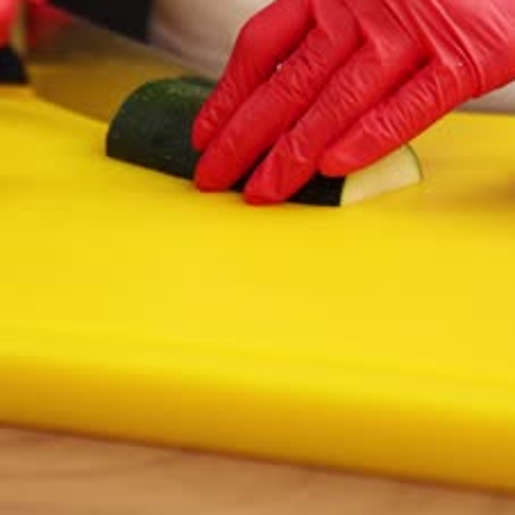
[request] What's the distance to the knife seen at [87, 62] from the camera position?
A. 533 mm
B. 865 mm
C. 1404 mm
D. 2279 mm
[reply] B. 865 mm
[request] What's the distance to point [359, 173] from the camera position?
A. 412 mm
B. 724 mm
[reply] B. 724 mm
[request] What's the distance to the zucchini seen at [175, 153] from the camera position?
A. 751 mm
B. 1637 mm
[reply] A. 751 mm
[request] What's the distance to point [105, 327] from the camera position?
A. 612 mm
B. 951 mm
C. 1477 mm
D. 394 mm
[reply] A. 612 mm
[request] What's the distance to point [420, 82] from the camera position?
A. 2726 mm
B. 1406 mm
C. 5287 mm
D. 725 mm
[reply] D. 725 mm
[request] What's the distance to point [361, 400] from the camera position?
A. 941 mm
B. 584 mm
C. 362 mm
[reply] B. 584 mm
